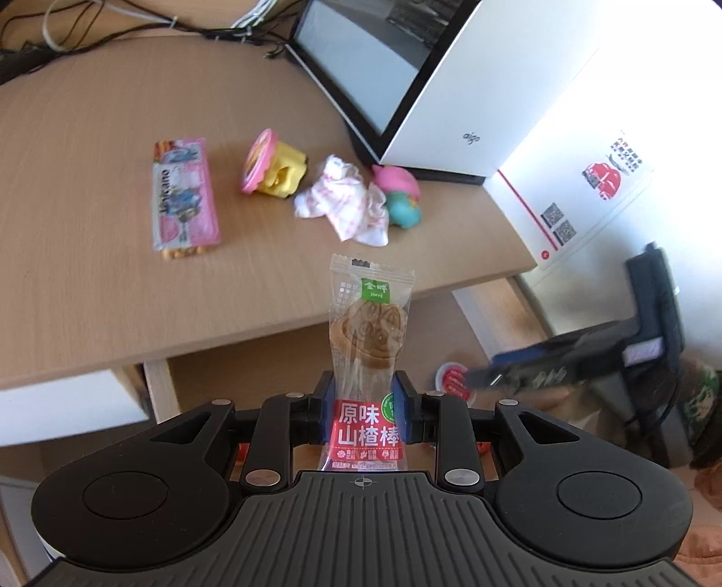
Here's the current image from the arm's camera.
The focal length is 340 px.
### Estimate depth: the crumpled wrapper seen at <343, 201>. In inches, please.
It's about 9.4 in away.

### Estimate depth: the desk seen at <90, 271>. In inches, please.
It's about 6.5 in away.

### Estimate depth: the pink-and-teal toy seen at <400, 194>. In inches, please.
It's about 11.3 in away.

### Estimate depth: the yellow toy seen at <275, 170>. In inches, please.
It's about 8.7 in away.

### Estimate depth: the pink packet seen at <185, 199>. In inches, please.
It's about 7.0 in away.

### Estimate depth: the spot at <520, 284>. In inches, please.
It's about 17.0 in away.

